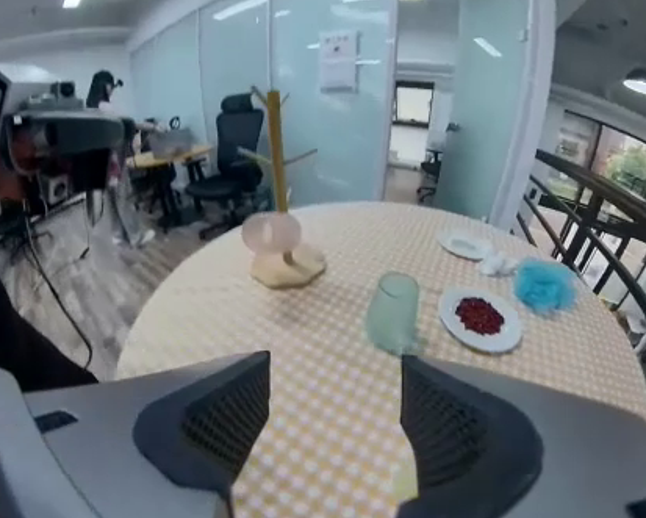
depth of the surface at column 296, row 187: 2.26 metres
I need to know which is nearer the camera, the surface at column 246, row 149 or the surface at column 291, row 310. the surface at column 291, row 310
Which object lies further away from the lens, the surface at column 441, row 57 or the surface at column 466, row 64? the surface at column 441, row 57
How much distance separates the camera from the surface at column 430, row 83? 3.52 metres
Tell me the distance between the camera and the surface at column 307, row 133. 1.90 metres
